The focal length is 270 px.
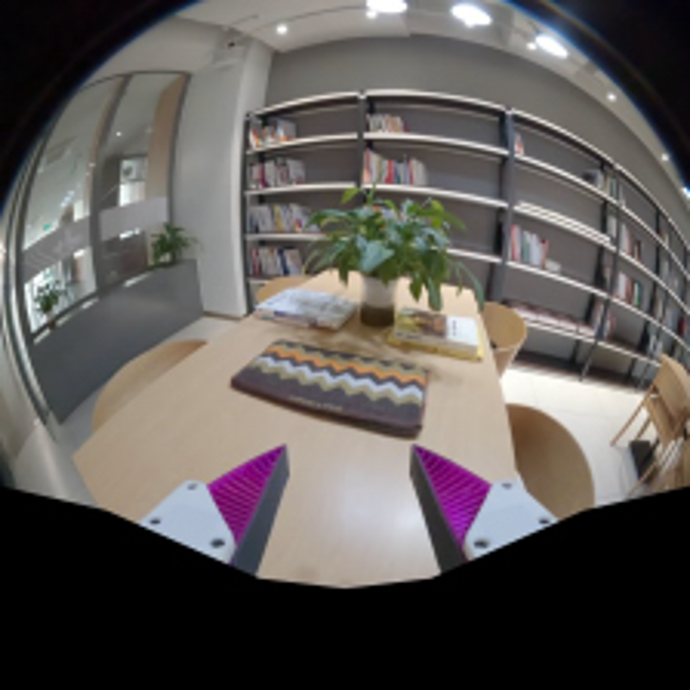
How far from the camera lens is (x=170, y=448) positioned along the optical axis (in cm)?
33.0

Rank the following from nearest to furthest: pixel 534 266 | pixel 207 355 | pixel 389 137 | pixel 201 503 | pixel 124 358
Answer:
pixel 201 503 → pixel 207 355 → pixel 389 137 → pixel 534 266 → pixel 124 358

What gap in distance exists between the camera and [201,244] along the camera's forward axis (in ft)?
7.328

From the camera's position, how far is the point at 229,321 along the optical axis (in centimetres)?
249.5

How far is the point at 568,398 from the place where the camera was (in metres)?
1.499

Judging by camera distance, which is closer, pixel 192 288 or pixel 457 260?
pixel 457 260

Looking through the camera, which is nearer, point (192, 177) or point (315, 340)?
point (315, 340)

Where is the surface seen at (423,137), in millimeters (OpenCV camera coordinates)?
(525, -1398, 1351)

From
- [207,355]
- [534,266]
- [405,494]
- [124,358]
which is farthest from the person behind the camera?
[124,358]

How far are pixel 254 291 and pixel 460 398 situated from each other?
8.029ft

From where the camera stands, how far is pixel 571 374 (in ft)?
5.683

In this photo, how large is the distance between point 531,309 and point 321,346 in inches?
77.76

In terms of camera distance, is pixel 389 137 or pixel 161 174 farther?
pixel 161 174

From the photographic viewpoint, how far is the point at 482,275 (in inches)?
78.69

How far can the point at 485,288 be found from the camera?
2032mm

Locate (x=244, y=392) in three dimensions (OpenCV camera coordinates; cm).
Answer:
(-18.5, 8.9, 46.6)

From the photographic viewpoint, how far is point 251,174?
1.937 meters

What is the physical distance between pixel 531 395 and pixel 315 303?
1.715 metres

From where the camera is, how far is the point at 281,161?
1.822 metres

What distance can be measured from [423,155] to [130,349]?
2.903 meters

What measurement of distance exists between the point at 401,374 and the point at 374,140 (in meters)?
1.936

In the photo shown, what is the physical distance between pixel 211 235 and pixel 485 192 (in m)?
2.399

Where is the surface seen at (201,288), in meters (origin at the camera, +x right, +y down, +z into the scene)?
(-1.498, -0.585, 2.483)
